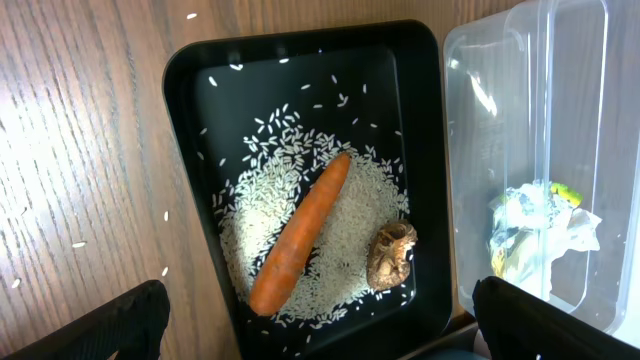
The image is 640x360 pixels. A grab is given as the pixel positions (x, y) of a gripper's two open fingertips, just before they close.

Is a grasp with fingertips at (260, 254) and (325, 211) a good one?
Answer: No

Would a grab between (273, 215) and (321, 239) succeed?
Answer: Yes

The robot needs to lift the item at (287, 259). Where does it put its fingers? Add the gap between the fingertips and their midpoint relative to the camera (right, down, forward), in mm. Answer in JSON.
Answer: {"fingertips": [[271, 215], [322, 237]], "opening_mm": 48, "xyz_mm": [-19, 36, 253]}

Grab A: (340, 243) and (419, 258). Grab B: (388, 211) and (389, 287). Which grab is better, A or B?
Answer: B

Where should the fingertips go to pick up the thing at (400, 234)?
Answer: [[371, 295], [399, 206]]

